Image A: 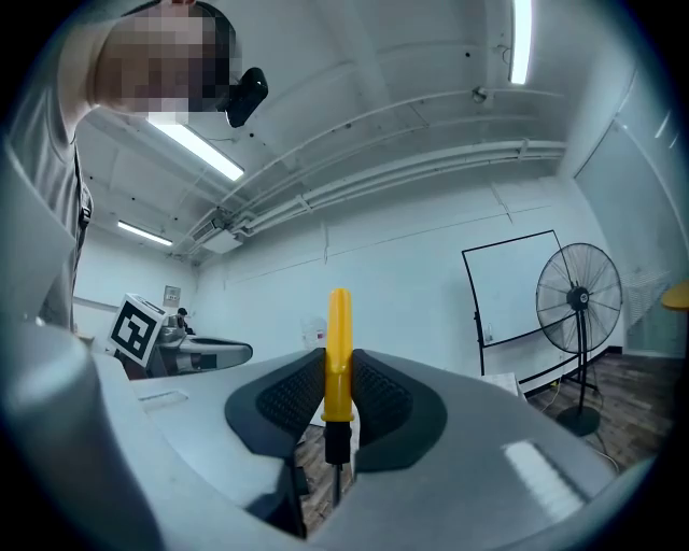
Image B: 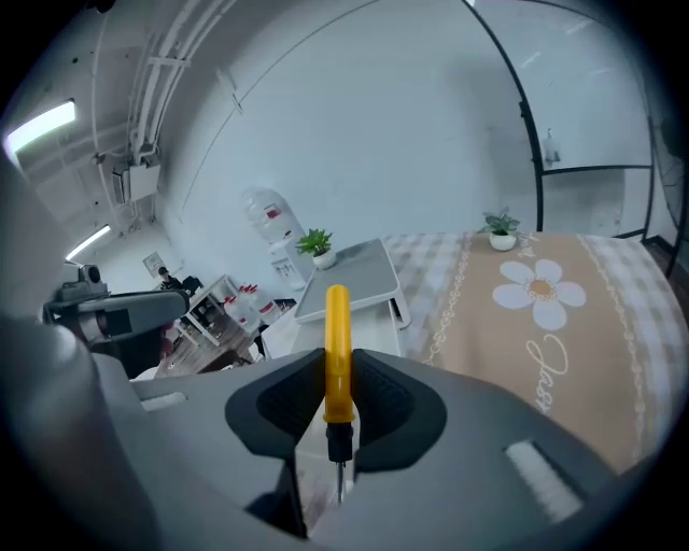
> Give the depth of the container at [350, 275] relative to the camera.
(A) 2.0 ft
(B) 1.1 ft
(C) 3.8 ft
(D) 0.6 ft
B
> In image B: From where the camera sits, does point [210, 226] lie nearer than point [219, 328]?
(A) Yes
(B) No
A
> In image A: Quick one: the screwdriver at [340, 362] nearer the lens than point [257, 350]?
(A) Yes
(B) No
A
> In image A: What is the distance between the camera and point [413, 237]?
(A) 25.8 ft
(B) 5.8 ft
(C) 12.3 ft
B
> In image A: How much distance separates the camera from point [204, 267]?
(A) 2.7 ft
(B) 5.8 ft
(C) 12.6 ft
C
